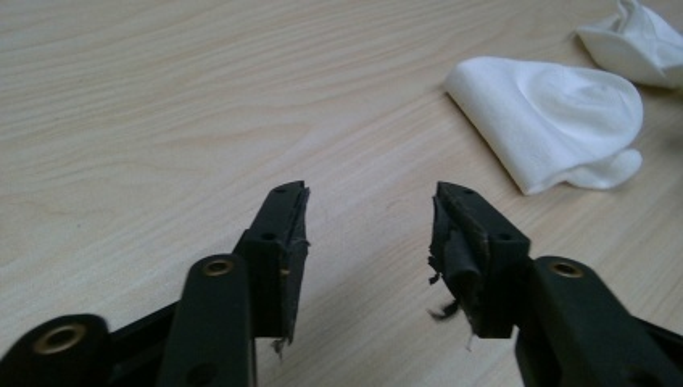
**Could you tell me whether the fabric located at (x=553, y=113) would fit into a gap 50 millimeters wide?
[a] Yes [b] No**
b

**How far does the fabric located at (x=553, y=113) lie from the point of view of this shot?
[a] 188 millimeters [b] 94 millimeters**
a

